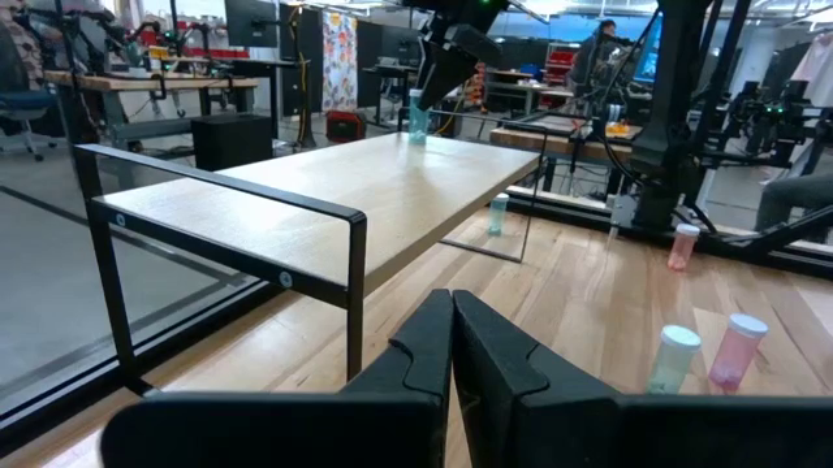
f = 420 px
Projected onto the approach axis, the distance from the fingertips to the white cap at 745,324 comes to 19.7 centimetres.
The horizontal and vertical correction to target the white cap at 745,324 is 25.1 centimetres to the right and 12.5 centimetres down.
